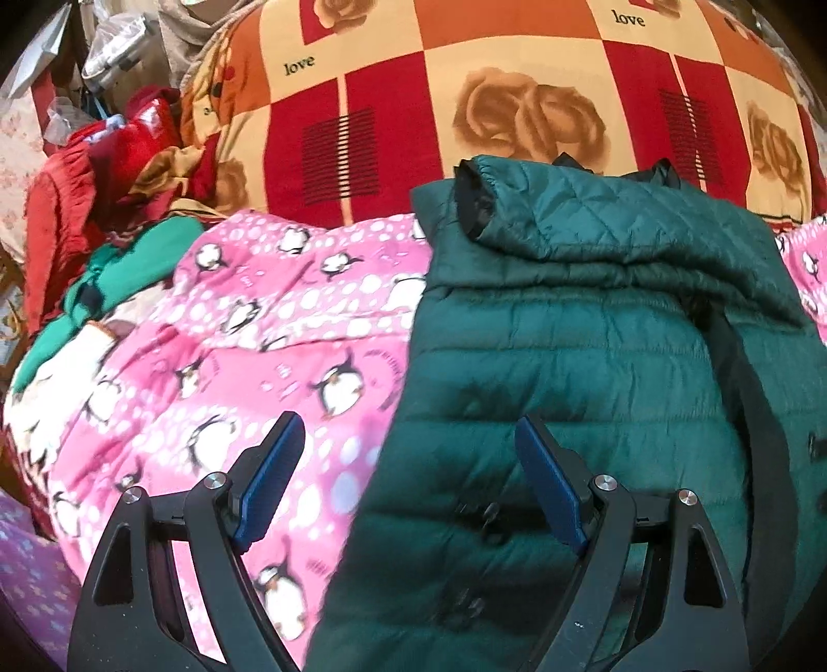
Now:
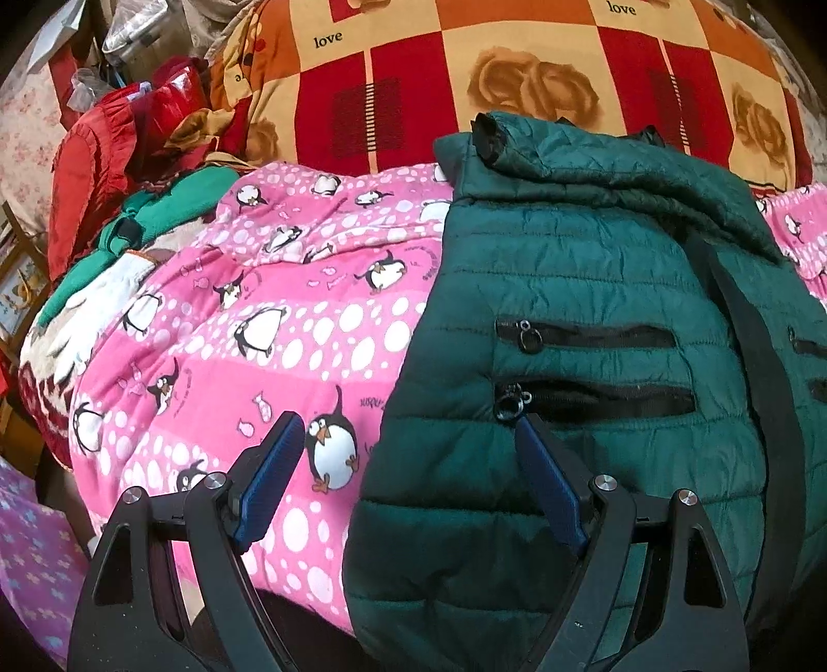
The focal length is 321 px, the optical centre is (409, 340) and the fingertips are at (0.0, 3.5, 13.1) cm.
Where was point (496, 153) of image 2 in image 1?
[481, 224]
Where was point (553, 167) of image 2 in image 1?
[554, 242]
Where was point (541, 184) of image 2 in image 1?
[537, 265]
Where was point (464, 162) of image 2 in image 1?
[442, 231]
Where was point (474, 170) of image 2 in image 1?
[453, 244]
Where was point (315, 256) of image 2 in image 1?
[271, 345]
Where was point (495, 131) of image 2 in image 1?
[481, 189]
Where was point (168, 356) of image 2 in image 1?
[132, 449]
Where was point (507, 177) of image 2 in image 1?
[495, 253]
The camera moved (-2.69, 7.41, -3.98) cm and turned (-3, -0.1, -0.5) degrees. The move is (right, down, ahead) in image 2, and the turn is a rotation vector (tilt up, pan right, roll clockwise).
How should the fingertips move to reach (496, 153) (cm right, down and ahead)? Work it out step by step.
Same point in image 1: (481, 224)
Lens distortion: too large to triangulate
Depth: about 23.7 cm
Right of the camera: about 7.6 cm
Down from the camera: about -16.2 cm
From the fingertips = (right, down, depth) - fingertips = (7.6, -16.2, 23.7) - (0.0, 3.5, 13.1) = (7.6, -19.7, 10.6) cm
Would closing now pinch that exact spot? no
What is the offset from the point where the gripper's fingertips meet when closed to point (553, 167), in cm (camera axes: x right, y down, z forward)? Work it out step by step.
Same point in image 1: (554, 242)
Lens distortion: too large to triangulate
Depth: about 22.3 cm
Right of the camera: about 12.2 cm
Down from the camera: about -14.6 cm
From the fingertips = (right, down, depth) - fingertips = (12.2, -14.6, 22.3) - (0.0, 3.5, 13.1) = (12.2, -18.1, 9.2) cm
Would closing now pinch that exact spot? no
